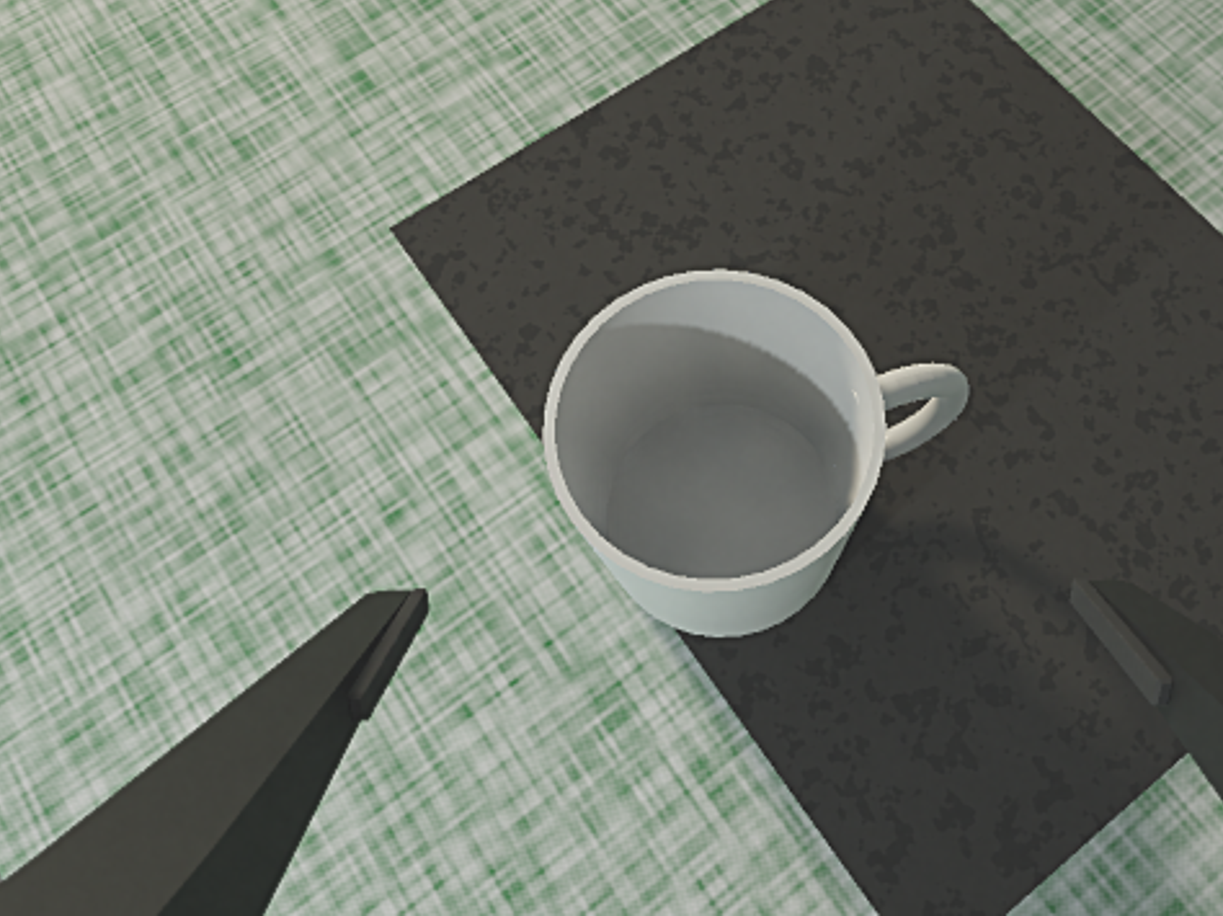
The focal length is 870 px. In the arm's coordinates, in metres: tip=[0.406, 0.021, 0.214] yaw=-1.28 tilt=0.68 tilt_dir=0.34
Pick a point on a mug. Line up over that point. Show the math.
Mug: at (726, 445)
Where the gripper would land, going straight down: (747, 675)
Offset right in the picture: about -0.005 m
Offset up in the picture: about 0.083 m
Picture right, in the arm's axes = (cos(yaw), sin(yaw)) = (cos(-1.28), sin(-1.28)) = (0.287, -0.958)
Picture up, in the arm's axes = (-sin(yaw), cos(yaw)) = (0.958, 0.287)
Move = offset right * picture right + offset up * picture up = -0.005 * (0.287, -0.958) + 0.083 * (0.958, 0.287) = (0.078, 0.029) m
Goal = tip + move = (0.406, 0.021) + (0.078, 0.029) = (0.484, 0.050) m
Distance to move = sqrt(0.078^2 + 0.029^2) = 0.083 m
Already lined up (within 0.02 m)? 0.083 >= 0.02, so no
